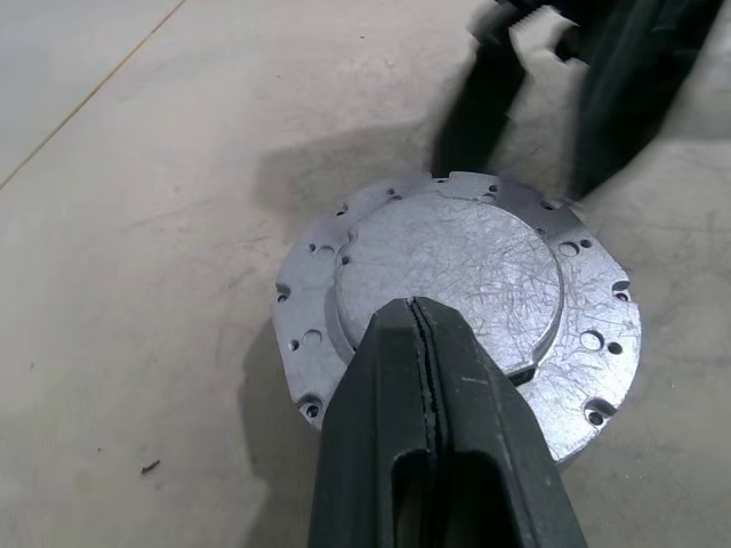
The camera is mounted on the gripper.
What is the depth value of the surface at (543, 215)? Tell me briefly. 12.7 centimeters or so.
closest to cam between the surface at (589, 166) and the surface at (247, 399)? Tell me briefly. Closer: the surface at (589, 166)
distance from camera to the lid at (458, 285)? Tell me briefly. Roughly 10.9 centimeters.
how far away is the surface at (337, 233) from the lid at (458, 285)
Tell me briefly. Around 4.1 centimeters, point to point.
